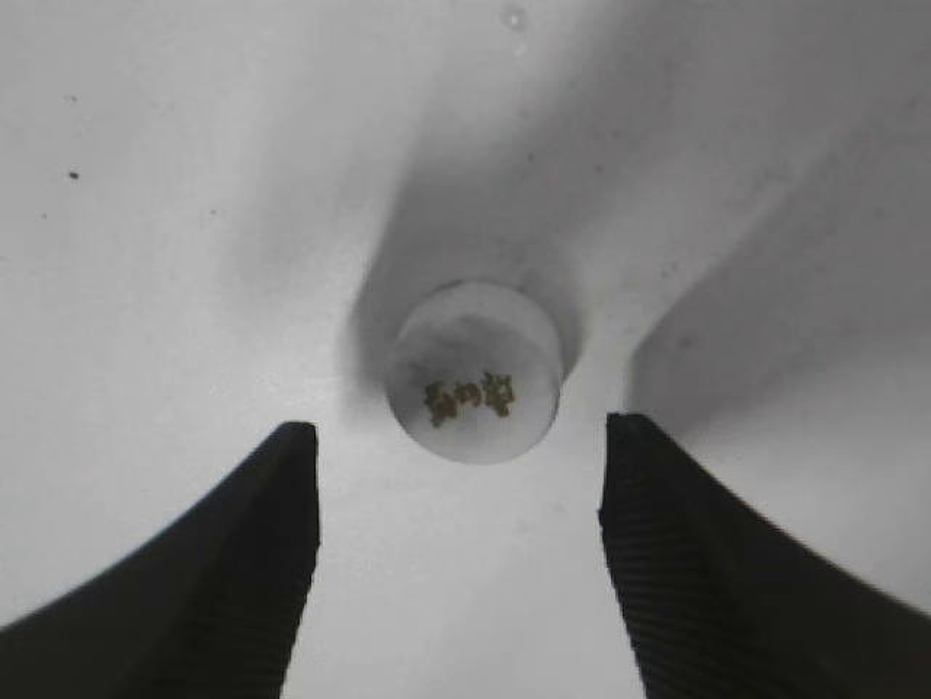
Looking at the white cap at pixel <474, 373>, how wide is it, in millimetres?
27
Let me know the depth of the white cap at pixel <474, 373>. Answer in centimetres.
10.6
